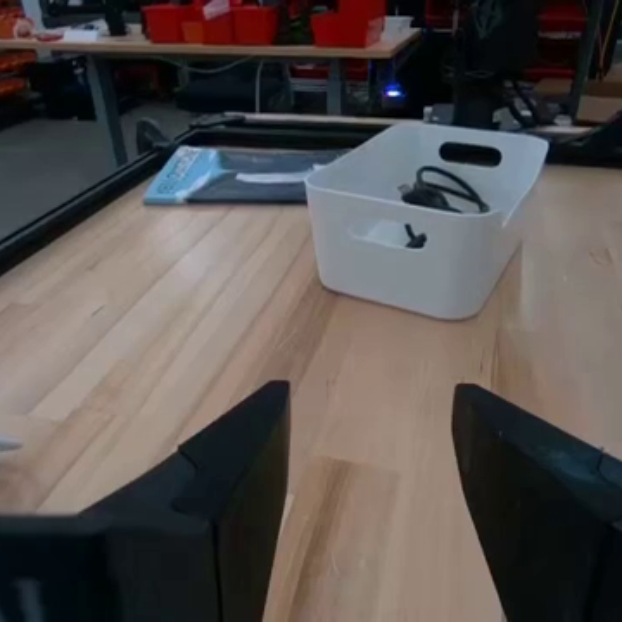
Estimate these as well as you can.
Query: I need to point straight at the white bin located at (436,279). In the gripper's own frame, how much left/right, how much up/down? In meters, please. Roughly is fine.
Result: right: 0.06 m; down: 0.05 m
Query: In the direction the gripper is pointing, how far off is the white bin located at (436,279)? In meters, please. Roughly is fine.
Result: ~0.26 m
